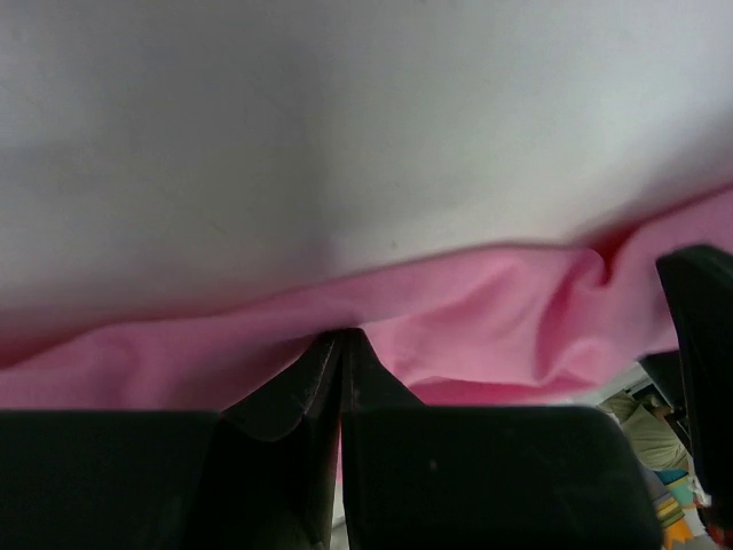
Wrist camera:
extra camera distance point (x=540, y=157) compared to point (x=353, y=165): 1.0 inches.
line length point (x=513, y=78) to point (x=341, y=324): 3.2 inches.
point (x=341, y=324) camera depth: 5.5 inches.
point (x=513, y=78) z-depth: 3.6 inches.
depth of point (x=598, y=329): 6.9 inches.
point (x=562, y=115) z-depth: 4.2 inches.
point (x=351, y=29) z-depth: 2.7 inches.
